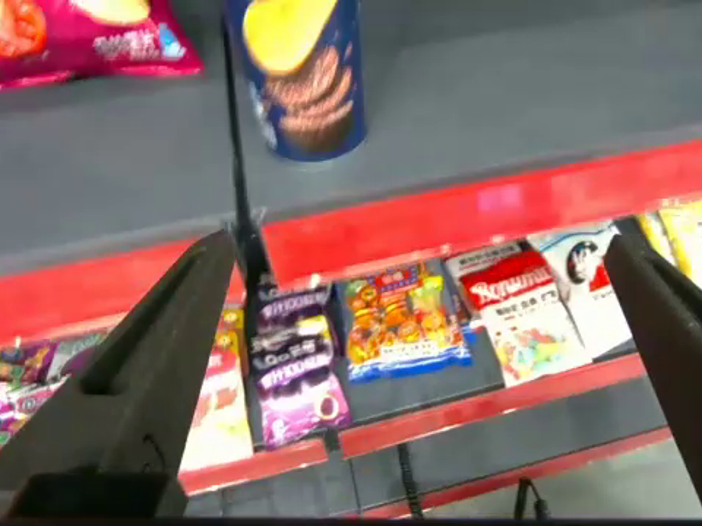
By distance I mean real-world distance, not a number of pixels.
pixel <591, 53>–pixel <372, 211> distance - 21.5 centimetres
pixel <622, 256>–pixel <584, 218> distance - 18.9 centimetres
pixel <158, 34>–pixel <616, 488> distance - 124.0 centimetres
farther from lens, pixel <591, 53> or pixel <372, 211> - pixel <591, 53>
